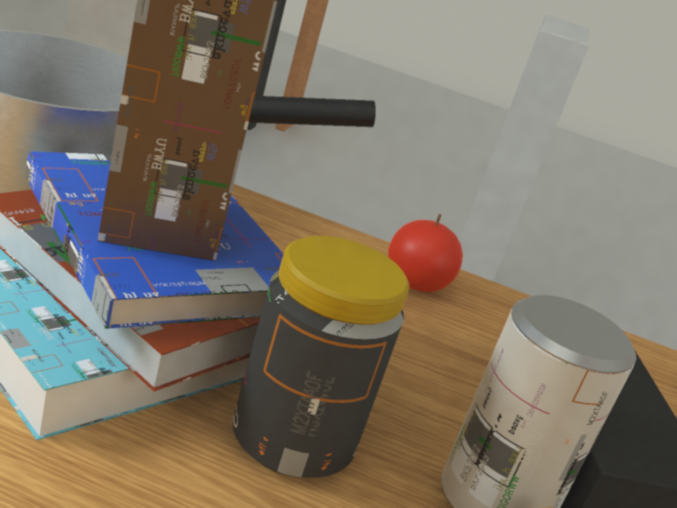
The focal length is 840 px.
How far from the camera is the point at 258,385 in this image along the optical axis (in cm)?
43.6

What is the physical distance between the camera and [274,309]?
420mm

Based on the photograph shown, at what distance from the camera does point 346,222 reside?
9.423 feet

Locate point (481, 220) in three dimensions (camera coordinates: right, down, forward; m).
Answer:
(0.349, -0.081, 2.039)

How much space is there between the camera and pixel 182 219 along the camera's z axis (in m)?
0.465

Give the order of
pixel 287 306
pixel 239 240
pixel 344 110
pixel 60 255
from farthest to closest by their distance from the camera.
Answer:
pixel 344 110 → pixel 239 240 → pixel 60 255 → pixel 287 306

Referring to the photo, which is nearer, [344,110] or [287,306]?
[287,306]

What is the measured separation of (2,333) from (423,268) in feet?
1.072

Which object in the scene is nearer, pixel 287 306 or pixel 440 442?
pixel 287 306

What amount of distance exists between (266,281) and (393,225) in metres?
2.496

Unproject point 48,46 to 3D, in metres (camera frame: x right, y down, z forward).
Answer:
(-0.245, -0.175, 0.708)

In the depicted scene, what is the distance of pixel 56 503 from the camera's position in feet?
1.288

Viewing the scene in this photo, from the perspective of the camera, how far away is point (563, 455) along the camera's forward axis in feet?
1.391

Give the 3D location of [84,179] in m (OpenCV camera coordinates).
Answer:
(-0.161, -0.047, 0.529)

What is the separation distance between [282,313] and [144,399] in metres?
0.108

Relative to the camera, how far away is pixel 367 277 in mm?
424

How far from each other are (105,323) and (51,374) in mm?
37

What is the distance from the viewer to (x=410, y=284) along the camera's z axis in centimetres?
67.0

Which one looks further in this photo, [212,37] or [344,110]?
[344,110]

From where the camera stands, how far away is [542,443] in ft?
1.378

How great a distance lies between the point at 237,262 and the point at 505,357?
16.4 centimetres

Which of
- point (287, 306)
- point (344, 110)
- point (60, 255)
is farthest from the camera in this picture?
point (344, 110)

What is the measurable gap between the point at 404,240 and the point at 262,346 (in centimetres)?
25.8
